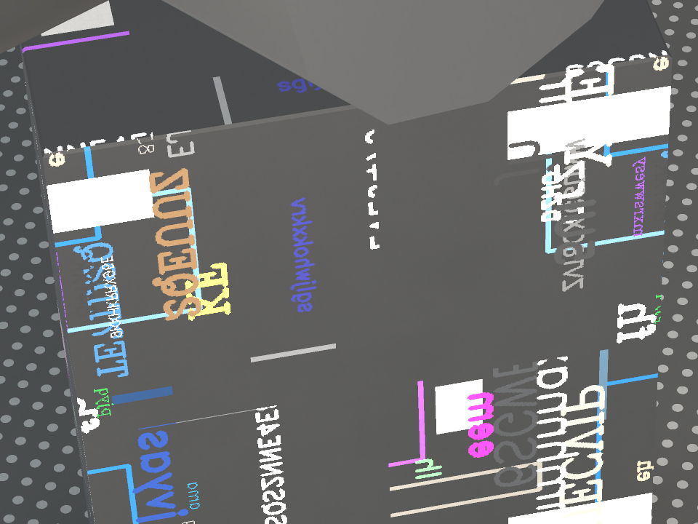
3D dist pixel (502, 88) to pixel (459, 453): 423 mm
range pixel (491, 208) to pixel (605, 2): 62 mm
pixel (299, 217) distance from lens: 794 mm
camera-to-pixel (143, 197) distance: 779 mm
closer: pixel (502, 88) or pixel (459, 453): pixel (502, 88)
